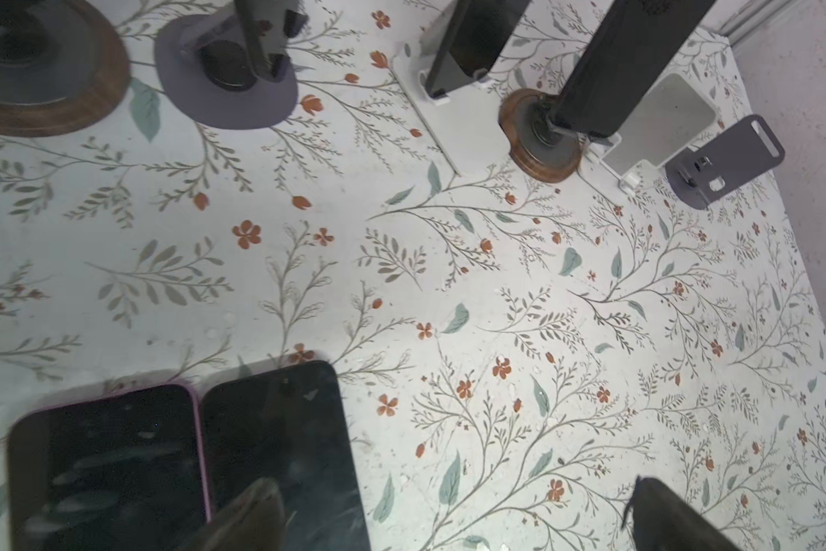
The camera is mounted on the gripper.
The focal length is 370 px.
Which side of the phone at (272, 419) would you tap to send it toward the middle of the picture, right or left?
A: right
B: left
B
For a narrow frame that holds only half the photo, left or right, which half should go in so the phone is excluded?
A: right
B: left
A
